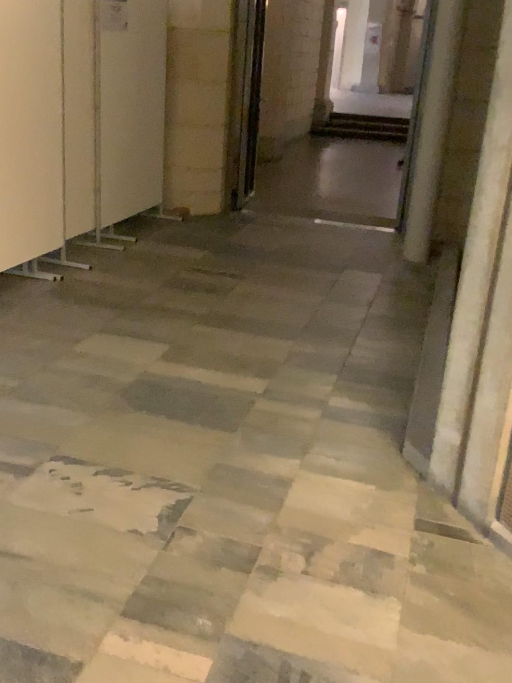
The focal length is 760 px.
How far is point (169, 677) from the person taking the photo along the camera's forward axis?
1980mm

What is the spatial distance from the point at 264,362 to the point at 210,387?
0.44 m

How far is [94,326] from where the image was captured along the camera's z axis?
13.9 feet

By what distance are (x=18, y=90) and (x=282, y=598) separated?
3419 millimetres

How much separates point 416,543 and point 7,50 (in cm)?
345

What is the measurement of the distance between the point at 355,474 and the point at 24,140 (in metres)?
2.99

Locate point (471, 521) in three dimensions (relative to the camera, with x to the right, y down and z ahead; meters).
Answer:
(0.74, 0.62, 2.71)

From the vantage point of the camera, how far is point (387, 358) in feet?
13.5

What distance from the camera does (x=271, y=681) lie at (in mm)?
2000

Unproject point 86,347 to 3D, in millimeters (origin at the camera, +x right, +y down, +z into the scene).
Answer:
(-877, 32, 3933)

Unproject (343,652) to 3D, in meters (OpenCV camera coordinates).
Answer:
(0.24, 0.83, 2.12)

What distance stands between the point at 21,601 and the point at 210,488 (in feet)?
2.72

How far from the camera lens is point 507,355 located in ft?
8.15

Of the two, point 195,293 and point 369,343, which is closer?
point 369,343

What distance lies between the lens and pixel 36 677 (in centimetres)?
194

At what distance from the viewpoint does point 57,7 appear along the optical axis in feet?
15.3

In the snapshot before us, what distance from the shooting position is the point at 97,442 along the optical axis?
120 inches

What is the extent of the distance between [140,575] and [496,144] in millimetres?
1722

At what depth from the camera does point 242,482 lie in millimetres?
2876
